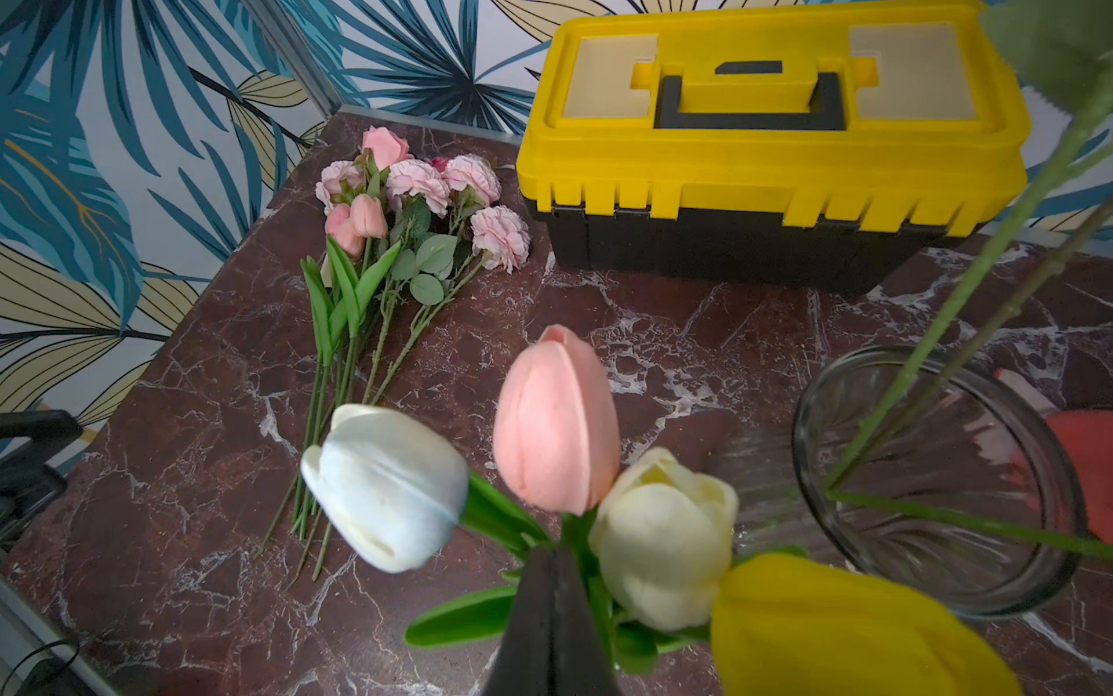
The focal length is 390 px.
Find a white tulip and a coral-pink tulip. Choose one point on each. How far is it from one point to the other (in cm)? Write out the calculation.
White tulip: at (386, 481), depth: about 9.7 cm
Coral-pink tulip: at (558, 422), depth: about 9.5 cm
Difference in the image plane: about 4.5 cm
Depth difference = 9.7 - 9.5 = 0.2 cm
Total distance = sqrt(difference in the image plane^2 + depth difference^2) = sqrt(4.5^2 + 0.2^2) = 4.5 cm
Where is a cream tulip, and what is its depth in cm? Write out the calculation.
Pixel: (662, 537)
Opposite edges: (633, 619), (688, 469)
Apparent span = sqrt((688 - 633)^2 + (619 - 469)^2) = 160 px
True span: about 3.7 cm
Depth = focal length * true span / apparent span = 390 * 3.7 / 160 = 9.0 cm
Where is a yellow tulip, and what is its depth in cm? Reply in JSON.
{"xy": [843, 632], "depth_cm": 6.5}
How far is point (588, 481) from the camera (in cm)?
9.5
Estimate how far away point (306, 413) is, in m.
0.46
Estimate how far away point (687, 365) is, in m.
0.41
